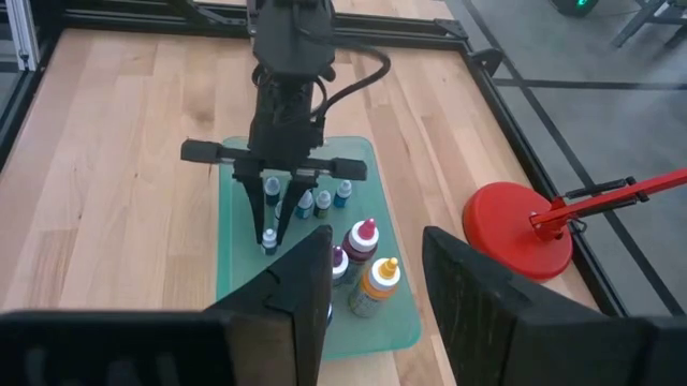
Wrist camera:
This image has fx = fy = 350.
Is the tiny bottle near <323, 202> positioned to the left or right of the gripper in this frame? Left
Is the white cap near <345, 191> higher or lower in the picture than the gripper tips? Higher
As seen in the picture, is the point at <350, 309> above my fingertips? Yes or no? No
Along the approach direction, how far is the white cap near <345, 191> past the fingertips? 31.5 centimeters
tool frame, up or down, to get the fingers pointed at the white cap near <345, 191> Down
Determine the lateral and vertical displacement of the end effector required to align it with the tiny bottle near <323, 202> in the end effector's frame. 3.4 centimeters to the left and 10.2 centimeters down
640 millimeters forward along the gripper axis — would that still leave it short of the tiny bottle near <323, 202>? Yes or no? No
